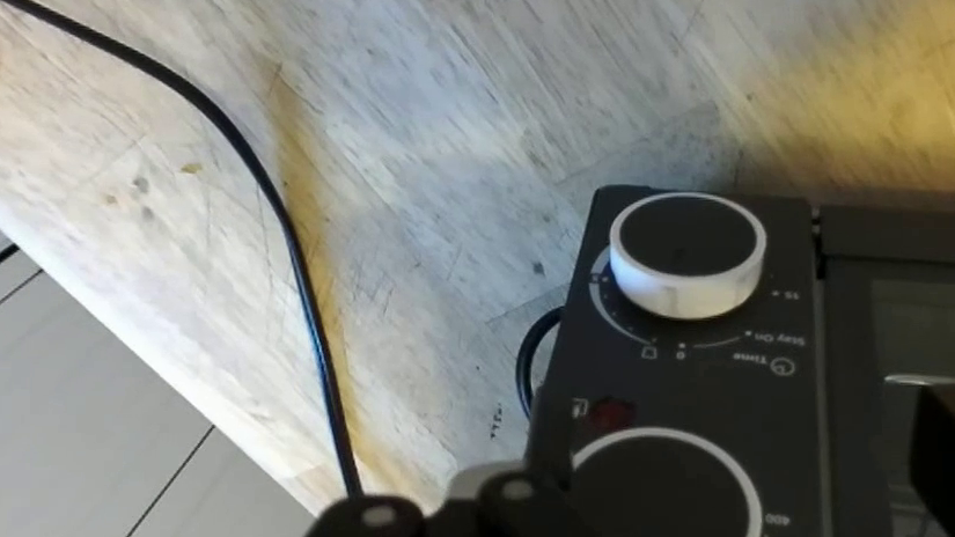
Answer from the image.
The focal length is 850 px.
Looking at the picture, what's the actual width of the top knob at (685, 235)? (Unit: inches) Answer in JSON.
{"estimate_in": 1.6}
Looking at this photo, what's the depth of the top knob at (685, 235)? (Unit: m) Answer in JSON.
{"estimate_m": 0.230}
